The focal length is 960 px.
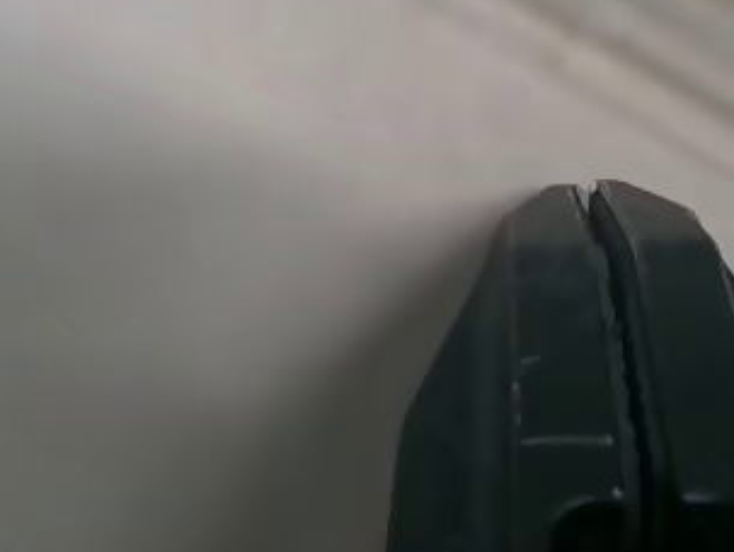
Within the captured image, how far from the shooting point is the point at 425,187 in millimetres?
101

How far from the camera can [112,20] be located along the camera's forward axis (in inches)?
4.02

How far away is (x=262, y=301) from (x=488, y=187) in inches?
1.05

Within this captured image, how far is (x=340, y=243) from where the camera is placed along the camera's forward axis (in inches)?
3.83

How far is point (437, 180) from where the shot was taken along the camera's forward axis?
101 mm

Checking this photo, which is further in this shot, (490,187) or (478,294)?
(490,187)

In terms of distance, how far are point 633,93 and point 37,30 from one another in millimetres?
65

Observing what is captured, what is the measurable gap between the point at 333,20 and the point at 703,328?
2.28 inches

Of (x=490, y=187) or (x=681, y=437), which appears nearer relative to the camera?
(x=681, y=437)

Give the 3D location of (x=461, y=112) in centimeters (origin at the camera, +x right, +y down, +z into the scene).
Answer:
(1.0, -1.8, 10.4)

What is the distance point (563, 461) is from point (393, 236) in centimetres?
4.3

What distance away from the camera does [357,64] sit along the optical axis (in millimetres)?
105

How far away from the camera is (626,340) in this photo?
0.221 ft

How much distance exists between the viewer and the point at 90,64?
0.328 feet

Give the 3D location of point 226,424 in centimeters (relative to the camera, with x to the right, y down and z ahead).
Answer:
(-1.2, 1.3, 8.9)

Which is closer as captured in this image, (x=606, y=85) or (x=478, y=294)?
(x=478, y=294)

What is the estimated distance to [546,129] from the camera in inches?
4.13

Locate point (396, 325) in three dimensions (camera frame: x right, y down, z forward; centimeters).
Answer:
(0.3, 0.5, 9.5)

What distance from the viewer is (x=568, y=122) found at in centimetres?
10.6
